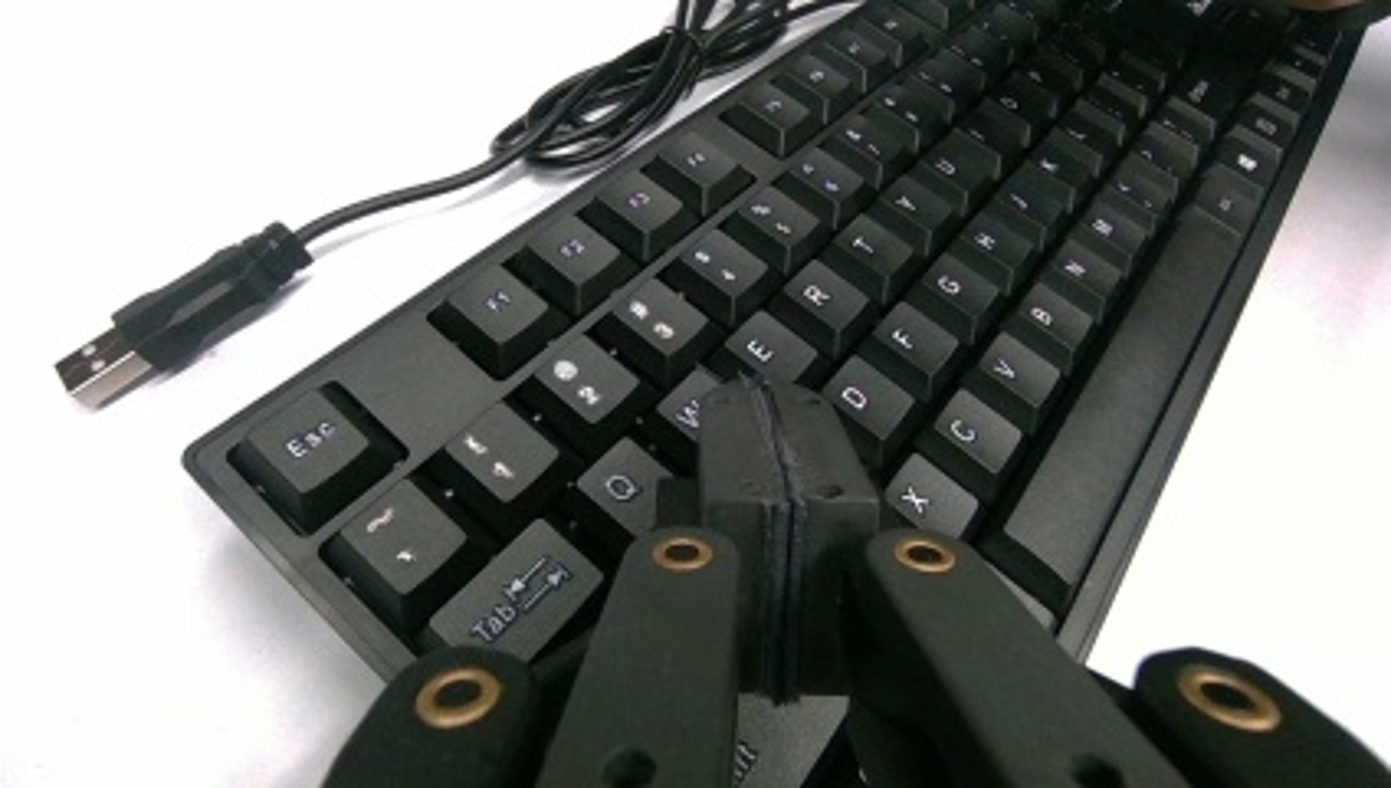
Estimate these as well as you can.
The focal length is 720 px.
* **farther one between the USB plug at (182, 316) and the black keyboard:** the black keyboard
